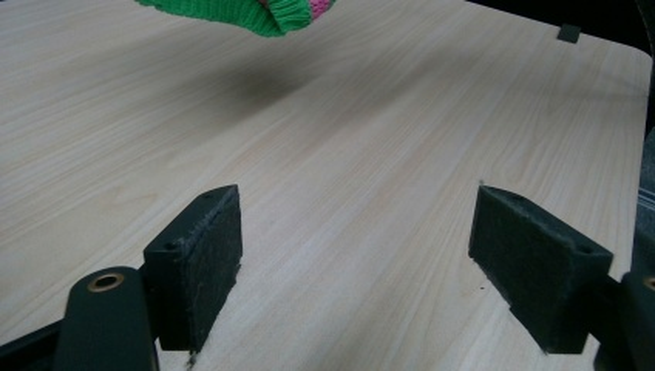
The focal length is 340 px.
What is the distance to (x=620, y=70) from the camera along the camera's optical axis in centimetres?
33.1

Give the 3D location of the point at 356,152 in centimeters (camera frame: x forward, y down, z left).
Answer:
(23.0, -2.3, -1.9)

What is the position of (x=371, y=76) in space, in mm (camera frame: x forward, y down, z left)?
(298, -97, -39)

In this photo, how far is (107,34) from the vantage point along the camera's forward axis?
32.2 centimetres

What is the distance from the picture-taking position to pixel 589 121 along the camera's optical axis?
270mm

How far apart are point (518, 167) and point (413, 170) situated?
0.075 meters

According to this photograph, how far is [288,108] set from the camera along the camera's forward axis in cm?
25.9

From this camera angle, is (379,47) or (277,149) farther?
(379,47)

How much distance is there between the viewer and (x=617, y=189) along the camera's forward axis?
0.219 m

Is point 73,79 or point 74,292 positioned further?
point 73,79

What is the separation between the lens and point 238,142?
0.754ft

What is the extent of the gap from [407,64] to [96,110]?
26.2cm

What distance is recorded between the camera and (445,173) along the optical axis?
221mm

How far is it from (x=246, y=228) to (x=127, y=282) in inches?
4.67

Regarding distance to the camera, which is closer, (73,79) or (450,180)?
(450,180)

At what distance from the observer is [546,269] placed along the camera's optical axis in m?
0.071

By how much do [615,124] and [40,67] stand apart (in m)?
0.475

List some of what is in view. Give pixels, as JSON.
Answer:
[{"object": "cloth", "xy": [255, 14]}]
